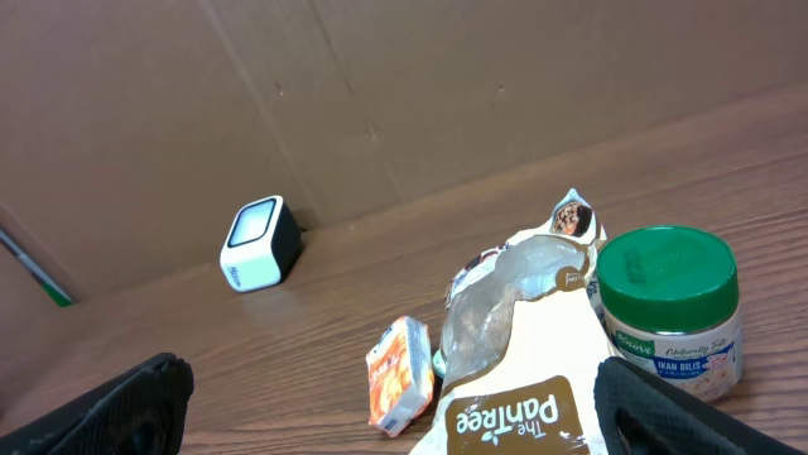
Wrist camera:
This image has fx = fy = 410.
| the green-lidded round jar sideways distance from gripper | 14.4 centimeters right |
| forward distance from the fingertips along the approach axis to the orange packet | 15.5 centimeters |
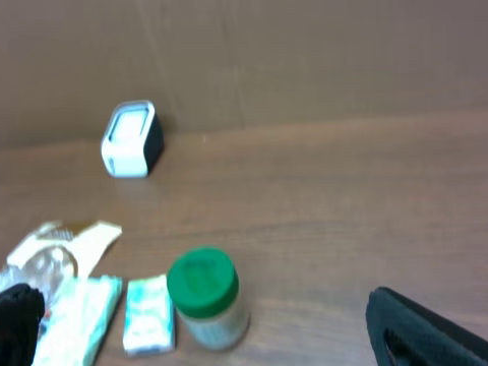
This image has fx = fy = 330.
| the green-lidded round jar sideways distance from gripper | 0.7 centimeters left |
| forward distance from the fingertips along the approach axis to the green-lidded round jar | 16.9 centimeters |
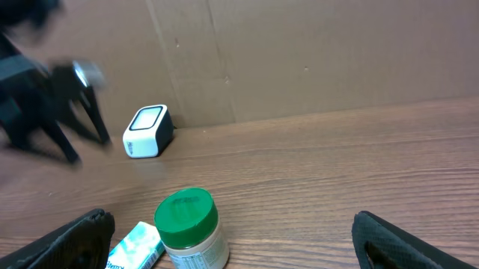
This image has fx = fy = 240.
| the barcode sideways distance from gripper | 10.2 centimeters left |
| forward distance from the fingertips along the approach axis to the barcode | 12.8 centimeters |
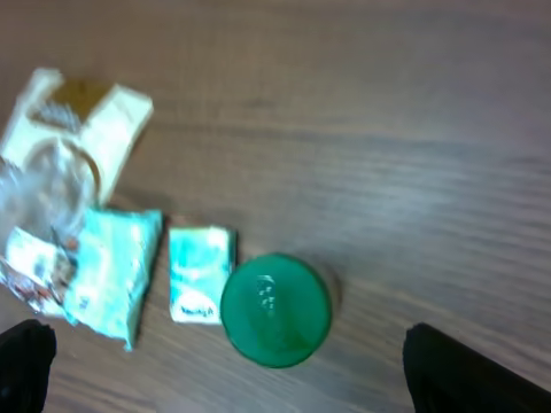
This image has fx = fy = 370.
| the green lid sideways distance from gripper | 2.3 centimeters right |
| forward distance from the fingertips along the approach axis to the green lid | 10.3 centimeters |
